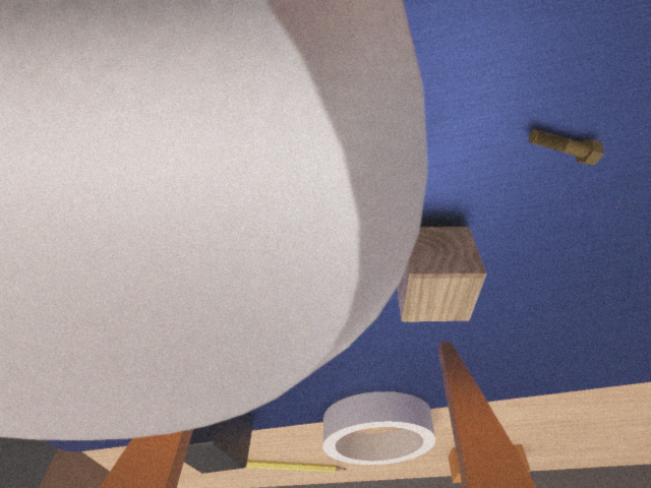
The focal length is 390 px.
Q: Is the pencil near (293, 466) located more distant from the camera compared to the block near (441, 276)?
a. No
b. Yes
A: b. Yes
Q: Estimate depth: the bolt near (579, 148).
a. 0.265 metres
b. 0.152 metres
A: b. 0.152 metres
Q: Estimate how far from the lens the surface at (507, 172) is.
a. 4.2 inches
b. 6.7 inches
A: b. 6.7 inches
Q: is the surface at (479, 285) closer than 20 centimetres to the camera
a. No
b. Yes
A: b. Yes
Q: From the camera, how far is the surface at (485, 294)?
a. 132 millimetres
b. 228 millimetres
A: b. 228 millimetres
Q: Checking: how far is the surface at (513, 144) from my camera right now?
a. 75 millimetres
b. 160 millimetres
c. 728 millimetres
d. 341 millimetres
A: b. 160 millimetres
